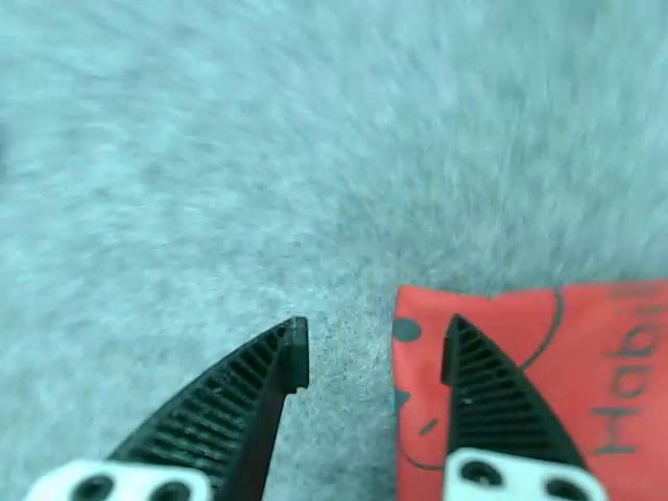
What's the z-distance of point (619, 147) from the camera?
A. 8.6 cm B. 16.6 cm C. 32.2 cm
B. 16.6 cm
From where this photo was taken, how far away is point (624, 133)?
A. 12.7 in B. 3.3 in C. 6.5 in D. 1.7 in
C. 6.5 in
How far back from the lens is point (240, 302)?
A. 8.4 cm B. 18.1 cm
B. 18.1 cm
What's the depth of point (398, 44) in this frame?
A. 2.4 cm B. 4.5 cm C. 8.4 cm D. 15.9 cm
D. 15.9 cm
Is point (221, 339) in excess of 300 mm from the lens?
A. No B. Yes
A. No
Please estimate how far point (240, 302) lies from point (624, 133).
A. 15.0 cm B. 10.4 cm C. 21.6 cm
A. 15.0 cm
